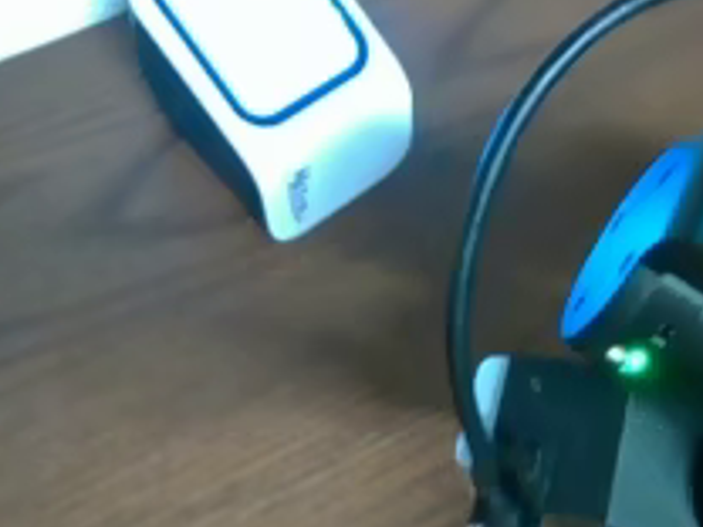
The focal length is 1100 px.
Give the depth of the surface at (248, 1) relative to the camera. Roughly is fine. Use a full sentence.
From the viewpoint of this photo, the surface at (248, 1) is 0.50 m away.
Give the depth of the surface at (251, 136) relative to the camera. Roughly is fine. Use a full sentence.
From the viewpoint of this photo, the surface at (251, 136) is 0.49 m away.
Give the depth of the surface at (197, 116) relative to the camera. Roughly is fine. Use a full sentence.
From the viewpoint of this photo, the surface at (197, 116) is 0.51 m away.
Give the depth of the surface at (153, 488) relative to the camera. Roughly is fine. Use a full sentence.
From the viewpoint of this photo, the surface at (153, 488) is 0.48 m away.
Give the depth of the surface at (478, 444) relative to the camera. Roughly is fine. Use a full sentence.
From the viewpoint of this photo, the surface at (478, 444) is 0.33 m away.
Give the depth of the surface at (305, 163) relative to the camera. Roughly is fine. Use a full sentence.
From the viewpoint of this photo, the surface at (305, 163) is 0.50 m away.
